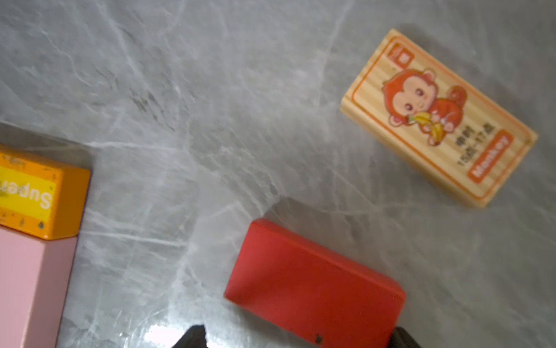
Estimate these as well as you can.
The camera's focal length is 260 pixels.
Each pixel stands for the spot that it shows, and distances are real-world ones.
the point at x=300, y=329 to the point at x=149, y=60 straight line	0.124 m.
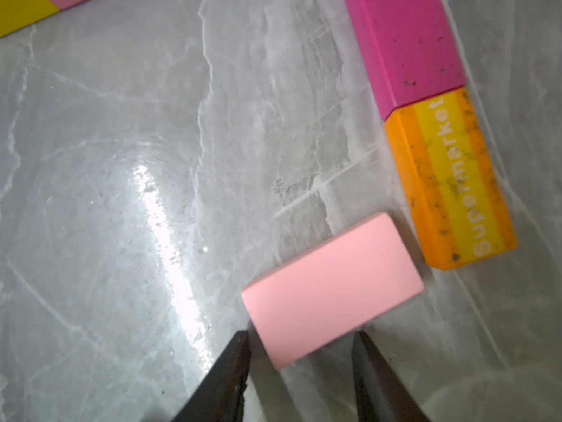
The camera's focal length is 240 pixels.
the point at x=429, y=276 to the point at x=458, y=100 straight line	0.064 m.
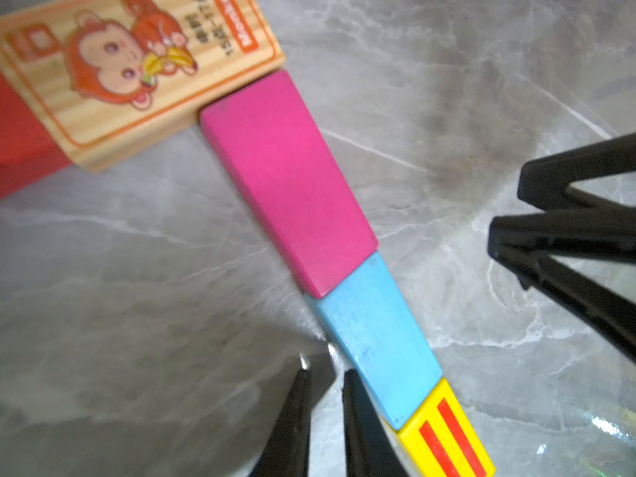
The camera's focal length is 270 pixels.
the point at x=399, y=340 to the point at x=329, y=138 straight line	0.075 m.
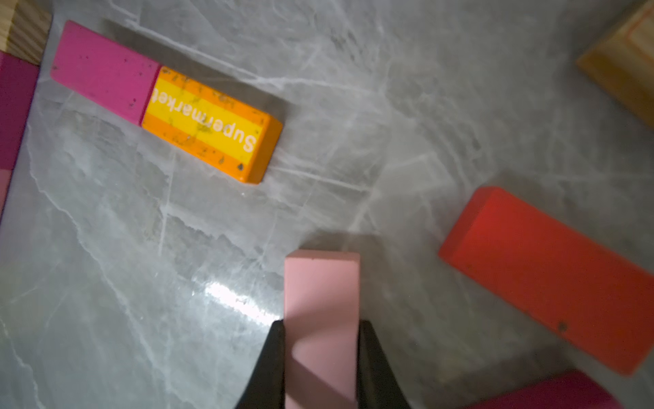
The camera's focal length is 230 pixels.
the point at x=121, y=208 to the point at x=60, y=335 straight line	0.082 m.
